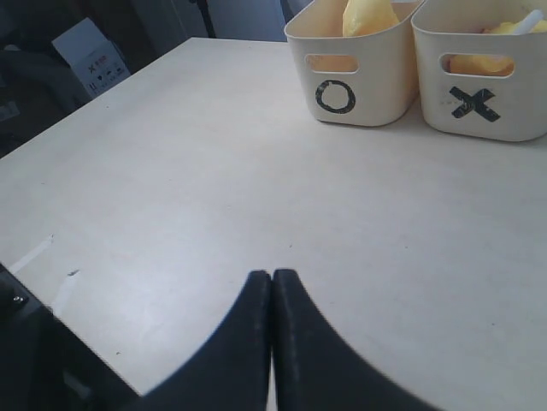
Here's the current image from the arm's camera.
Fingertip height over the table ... 0.257 m
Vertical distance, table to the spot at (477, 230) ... 0.000 m
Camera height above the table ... 0.355 m
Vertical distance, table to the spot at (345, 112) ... 0.028 m
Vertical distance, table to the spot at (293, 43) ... 0.134 m
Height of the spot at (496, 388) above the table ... 0.000 m
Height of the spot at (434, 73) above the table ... 0.090 m
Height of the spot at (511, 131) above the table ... 0.020 m
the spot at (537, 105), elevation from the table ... 0.053 m
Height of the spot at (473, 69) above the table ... 0.080 m
